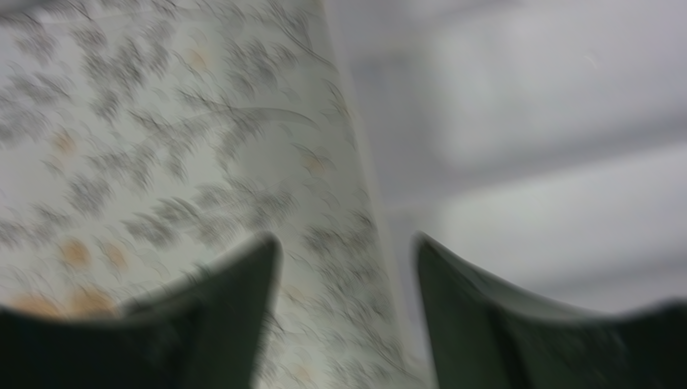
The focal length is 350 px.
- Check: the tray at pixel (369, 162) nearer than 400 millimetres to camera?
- yes
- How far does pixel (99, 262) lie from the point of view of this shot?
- about 221 millimetres
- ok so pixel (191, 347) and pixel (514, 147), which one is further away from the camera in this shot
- pixel (514, 147)
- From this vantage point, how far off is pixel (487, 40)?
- about 189 millimetres
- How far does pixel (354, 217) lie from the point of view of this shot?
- about 208 millimetres
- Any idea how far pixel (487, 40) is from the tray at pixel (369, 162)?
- about 92 millimetres
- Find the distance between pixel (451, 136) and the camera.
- about 198 millimetres
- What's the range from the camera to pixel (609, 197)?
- about 199 millimetres
